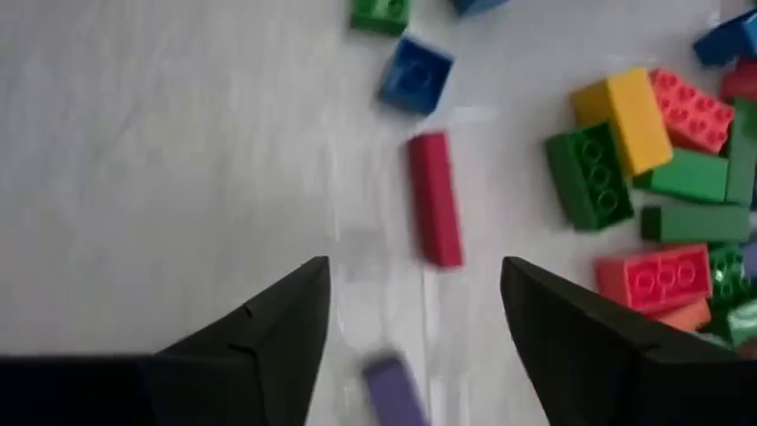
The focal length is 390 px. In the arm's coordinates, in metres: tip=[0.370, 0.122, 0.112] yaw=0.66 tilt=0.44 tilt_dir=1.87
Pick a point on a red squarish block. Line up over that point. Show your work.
Red squarish block: pixel (434, 207)
Where the gripper would land: (363, 256)
Gap right in the image ~ 0.037 m
Gap up in the image ~ 0.028 m
Image right, in the arm's axes = (cos(yaw), sin(yaw)) = (cos(0.66), sin(0.66)) = (0.790, 0.613)
Image up, in the arm's axes = (-sin(yaw), cos(yaw)) = (-0.613, 0.790)
Move = gap right * image right + gap up * image up = 0.037 * (0.790, 0.613) + 0.028 * (-0.613, 0.790) = (0.012, 0.045) m
Target = tip + move = (0.370, 0.122) + (0.012, 0.045) = (0.382, 0.167) m
Length of the move = sqrt(0.012**2 + 0.045**2) = 0.047 m
Lined up before moving (within 0.02 m)? 0.047 >= 0.02, so no
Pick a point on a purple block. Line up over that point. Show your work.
Purple block: pixel (395, 401)
Where the gripper would land: (363, 256)
Gap right in the image ~ 0.017 m
Gap up in the image ~ -0.079 m
Image right, in the arm's axes = (cos(yaw), sin(yaw)) = (cos(0.66), sin(0.66)) = (0.790, 0.613)
Image up, in the arm's axes = (-sin(yaw), cos(yaw)) = (-0.613, 0.790)
Move = gap right * image right + gap up * image up = 0.017 * (0.790, 0.613) + (-0.079) * (-0.613, 0.790) = (0.062, -0.052) m
Target = tip + move = (0.370, 0.122) + (0.062, -0.052) = (0.432, 0.070) m
Length of the move = sqrt(0.062**2 + (-0.052)**2) = 0.081 m
Lined up before moving (within 0.02 m)? 0.081 >= 0.02, so no
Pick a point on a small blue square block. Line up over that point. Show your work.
Small blue square block: pixel (421, 65)
Where the gripper would land: (363, 256)
Gap right in the image ~ 0.029 m
Gap up in the image ~ 0.108 m
Image right, in the arm's axes = (cos(yaw), sin(yaw)) = (cos(0.66), sin(0.66)) = (0.790, 0.613)
Image up, in the arm's axes = (-sin(yaw), cos(yaw)) = (-0.613, 0.790)
Move = gap right * image right + gap up * image up = 0.029 * (0.790, 0.613) + 0.108 * (-0.613, 0.790) = (-0.043, 0.103) m
Target = tip + move = (0.370, 0.122) + (-0.043, 0.103) = (0.327, 0.225) m
Length of the move = sqrt((-0.043)**2 + 0.103**2) = 0.112 m
Lined up before moving (within 0.02 m)? 0.112 >= 0.02, so no
